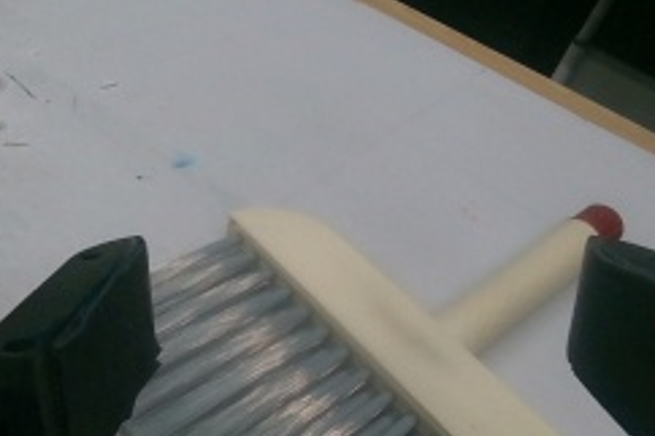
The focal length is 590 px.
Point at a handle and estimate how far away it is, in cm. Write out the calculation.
Position in the image: (542, 272)
Opposite edges: (519, 255), (550, 296)
Apparent span = sqrt((550 - 519)^2 + (296 - 255)^2) = 51 px
Real span: about 2.3 cm
Distance = focal length * real span / apparent span = 590 * 2.3 / 51 = 26.6 cm
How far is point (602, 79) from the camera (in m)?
1.579
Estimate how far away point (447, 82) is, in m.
0.403
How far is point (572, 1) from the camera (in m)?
1.549
